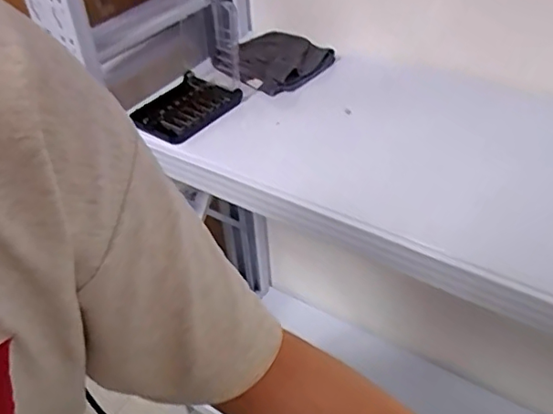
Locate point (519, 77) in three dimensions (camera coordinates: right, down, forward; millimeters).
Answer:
(349, -185, 804)

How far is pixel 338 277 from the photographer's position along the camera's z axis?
1436 mm

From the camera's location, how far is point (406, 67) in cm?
97.8

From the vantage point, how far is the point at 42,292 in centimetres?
28.2

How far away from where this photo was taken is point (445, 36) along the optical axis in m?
0.856

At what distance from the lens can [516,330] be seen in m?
1.201

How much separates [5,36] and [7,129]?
0.134ft

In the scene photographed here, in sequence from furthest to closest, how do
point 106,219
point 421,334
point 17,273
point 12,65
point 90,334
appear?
point 421,334 > point 90,334 > point 106,219 > point 17,273 > point 12,65

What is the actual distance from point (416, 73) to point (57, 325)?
817 millimetres

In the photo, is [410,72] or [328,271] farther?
[328,271]

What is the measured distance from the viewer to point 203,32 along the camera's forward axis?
1155mm

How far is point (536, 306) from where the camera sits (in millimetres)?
601

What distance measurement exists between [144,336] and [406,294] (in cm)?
108.1

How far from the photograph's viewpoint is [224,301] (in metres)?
0.385

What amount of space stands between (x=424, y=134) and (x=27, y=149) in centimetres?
88.6

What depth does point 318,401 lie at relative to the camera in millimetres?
426

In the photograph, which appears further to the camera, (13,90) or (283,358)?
(283,358)

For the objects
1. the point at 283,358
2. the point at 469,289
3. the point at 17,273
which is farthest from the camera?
the point at 469,289

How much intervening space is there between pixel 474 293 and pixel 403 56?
0.477m

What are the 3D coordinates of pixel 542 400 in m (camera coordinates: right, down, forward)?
(0.592, 0.432, 1.247)

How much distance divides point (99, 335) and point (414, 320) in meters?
1.136

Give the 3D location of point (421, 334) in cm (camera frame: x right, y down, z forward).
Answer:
(35.4, 31.1, 137.0)

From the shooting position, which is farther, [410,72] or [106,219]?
[410,72]
